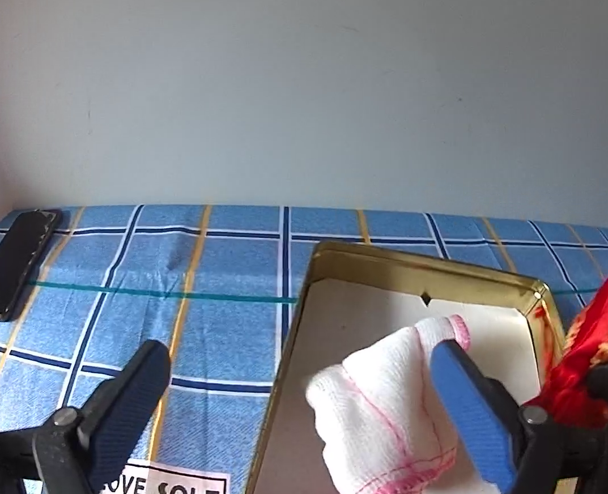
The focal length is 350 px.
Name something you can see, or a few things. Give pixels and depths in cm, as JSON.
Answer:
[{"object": "gold tray", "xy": [416, 266], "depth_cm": 25.8}, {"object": "black phone", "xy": [14, 266], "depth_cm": 26.1}, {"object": "blue checked cloth", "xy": [195, 314], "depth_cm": 25.5}]

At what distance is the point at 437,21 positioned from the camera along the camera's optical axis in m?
0.245

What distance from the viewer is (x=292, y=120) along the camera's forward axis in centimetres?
31.1

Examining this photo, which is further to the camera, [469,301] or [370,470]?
[469,301]

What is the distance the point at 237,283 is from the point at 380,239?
14.8 centimetres

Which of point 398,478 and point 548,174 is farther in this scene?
point 548,174

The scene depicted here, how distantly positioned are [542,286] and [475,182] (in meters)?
0.165

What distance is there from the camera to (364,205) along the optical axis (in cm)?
37.4

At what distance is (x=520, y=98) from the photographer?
28.8cm

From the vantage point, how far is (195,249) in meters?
0.309

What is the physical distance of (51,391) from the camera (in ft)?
0.610

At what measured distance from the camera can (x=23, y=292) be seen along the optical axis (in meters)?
0.248

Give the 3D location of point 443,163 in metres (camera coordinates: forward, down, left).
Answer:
(0.341, -0.089, -0.149)

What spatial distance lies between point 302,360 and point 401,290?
0.335 ft

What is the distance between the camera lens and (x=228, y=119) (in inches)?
12.07

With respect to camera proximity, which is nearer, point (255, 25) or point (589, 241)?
point (255, 25)

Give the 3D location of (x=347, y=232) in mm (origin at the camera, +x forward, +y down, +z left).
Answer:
(344, -14, -43)

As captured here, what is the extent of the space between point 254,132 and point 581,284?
39.7cm
